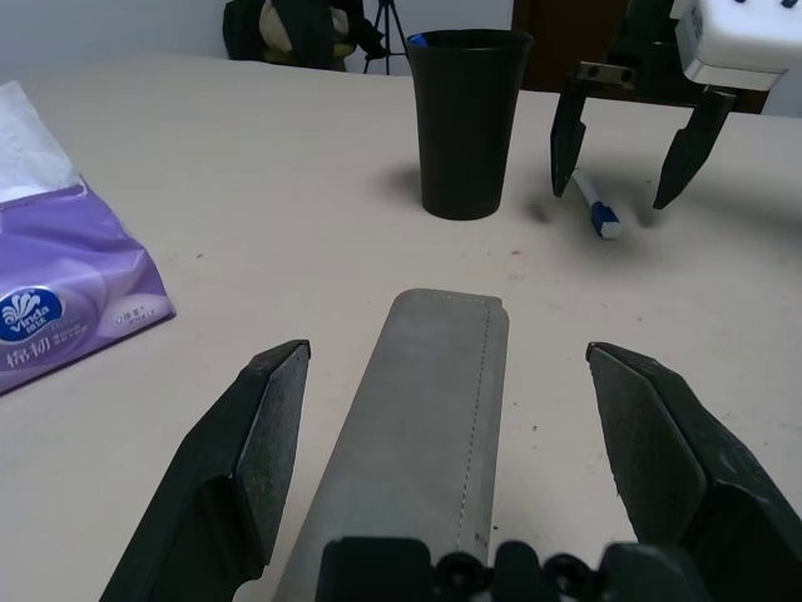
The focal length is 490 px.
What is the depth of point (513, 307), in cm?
28.4
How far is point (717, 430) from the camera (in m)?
0.081
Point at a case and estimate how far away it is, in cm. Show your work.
Pixel: (420, 427)
Opposite edges: (341, 431), (493, 493)
Apparent size = √((493 - 341)² + (493 - 431)²) = 164 px
Physical size ≈ 6.1 cm
Distance from the camera = focal length · physical size / apparent size = 490 · 6.1 / 164 = 18.2 cm
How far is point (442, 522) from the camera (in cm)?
15.2
